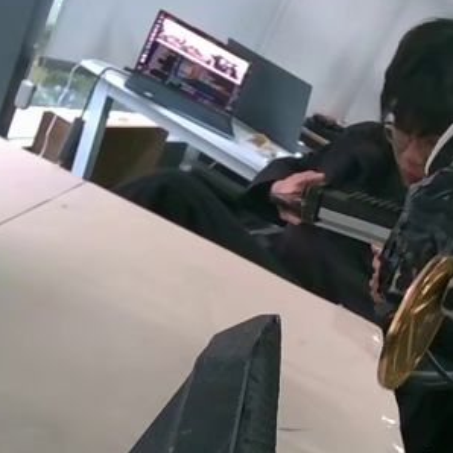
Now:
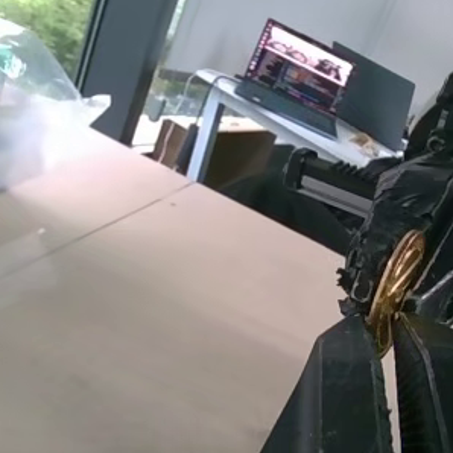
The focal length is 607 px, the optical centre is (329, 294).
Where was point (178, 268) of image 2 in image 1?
[72, 277]
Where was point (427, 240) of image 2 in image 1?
moved
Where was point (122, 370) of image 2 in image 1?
[12, 397]
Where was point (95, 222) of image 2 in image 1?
out of view
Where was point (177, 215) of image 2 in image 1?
[67, 217]
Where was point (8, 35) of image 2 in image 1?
out of view
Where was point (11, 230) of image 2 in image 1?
out of view
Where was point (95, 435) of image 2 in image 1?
out of view
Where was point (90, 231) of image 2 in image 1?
out of view
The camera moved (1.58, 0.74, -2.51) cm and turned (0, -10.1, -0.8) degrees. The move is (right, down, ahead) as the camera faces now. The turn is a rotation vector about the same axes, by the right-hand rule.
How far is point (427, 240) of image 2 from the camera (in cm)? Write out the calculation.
Match in image 1: it moved, so can't triangulate
Estimated depth ~ 12.7 cm
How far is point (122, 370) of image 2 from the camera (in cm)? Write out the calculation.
Match in image 1: (12, 397)
Lens distortion: too large to triangulate
Estimated depth ~ 37.9 cm
